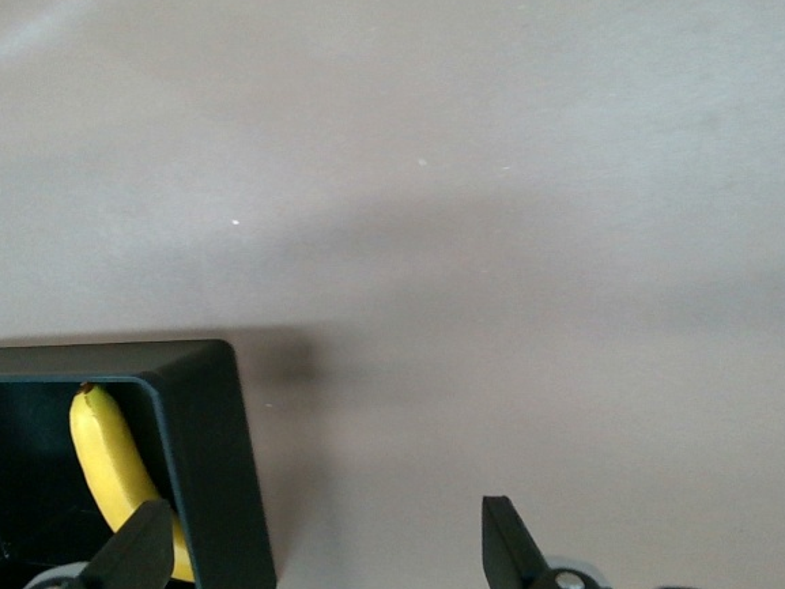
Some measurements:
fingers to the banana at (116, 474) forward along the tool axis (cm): 23.3
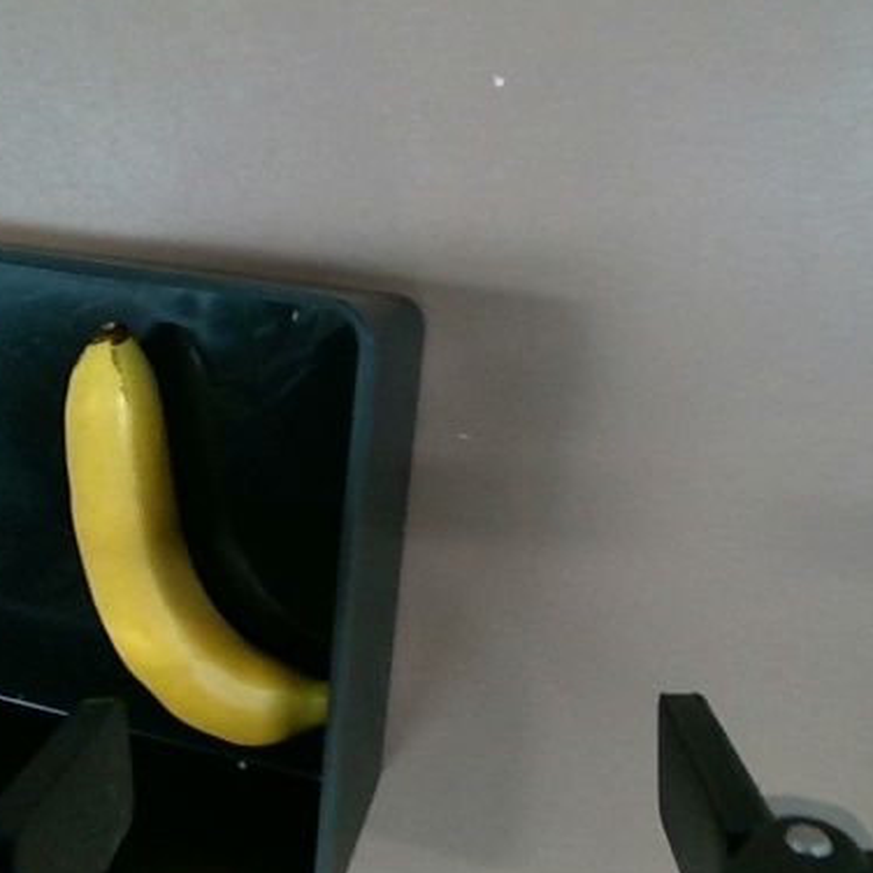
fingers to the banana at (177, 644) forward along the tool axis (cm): 18.5
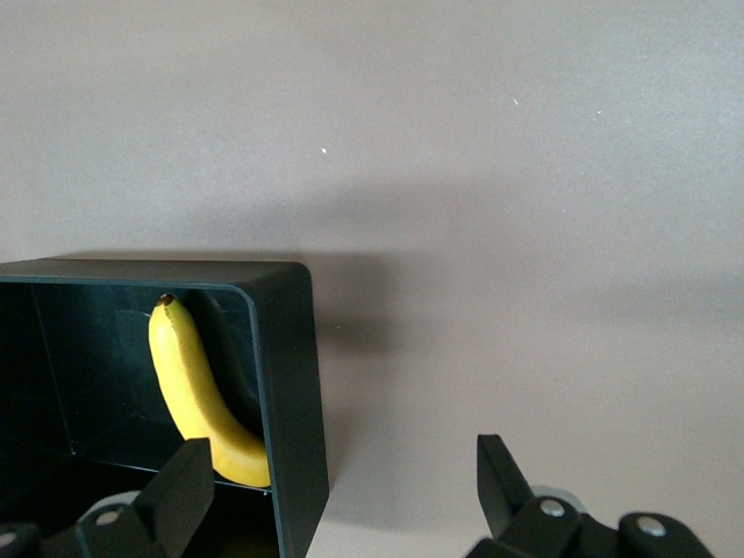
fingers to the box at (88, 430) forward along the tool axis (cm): 28.7
